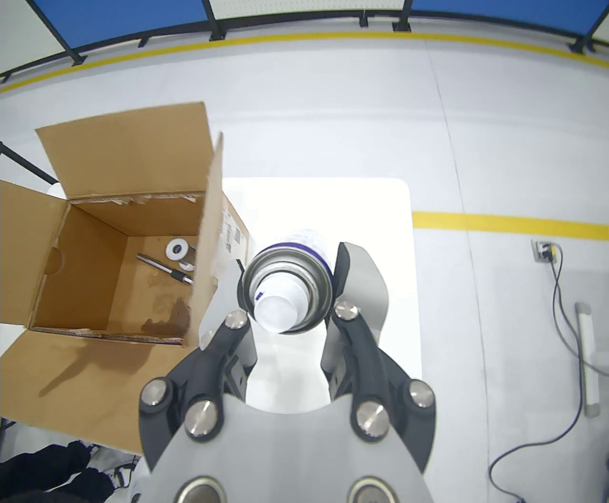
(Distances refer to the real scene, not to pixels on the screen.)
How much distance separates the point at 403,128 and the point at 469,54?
99.2 centimetres

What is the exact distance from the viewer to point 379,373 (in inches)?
2.70

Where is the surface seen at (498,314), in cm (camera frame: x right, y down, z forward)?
(87.9, 25.9, 95.4)

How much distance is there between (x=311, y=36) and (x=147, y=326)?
2.31 meters

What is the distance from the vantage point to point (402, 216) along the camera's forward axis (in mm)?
486

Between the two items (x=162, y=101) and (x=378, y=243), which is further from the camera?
(x=162, y=101)

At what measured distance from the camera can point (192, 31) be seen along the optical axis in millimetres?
1773

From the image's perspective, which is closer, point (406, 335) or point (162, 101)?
point (406, 335)

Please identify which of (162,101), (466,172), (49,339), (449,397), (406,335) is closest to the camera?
(49,339)

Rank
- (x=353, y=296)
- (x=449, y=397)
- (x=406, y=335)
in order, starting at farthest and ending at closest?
(x=449, y=397), (x=406, y=335), (x=353, y=296)

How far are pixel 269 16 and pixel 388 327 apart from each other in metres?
2.44

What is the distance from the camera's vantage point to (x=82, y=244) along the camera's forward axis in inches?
16.86

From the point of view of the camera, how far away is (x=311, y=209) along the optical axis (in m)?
0.51

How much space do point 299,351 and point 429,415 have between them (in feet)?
1.28

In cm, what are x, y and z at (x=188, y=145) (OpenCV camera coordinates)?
(-15.8, -15.7, 32.8)

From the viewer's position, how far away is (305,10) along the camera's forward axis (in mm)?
1627

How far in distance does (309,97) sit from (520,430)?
2011mm

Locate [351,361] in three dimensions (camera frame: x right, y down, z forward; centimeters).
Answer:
(1.8, 3.6, 7.6)

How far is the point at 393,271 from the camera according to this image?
454 millimetres

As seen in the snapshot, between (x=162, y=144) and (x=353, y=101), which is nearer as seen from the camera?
(x=162, y=144)

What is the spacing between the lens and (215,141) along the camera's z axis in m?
1.45

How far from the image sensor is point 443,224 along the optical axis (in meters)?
1.12

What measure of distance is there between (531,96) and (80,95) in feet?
11.15
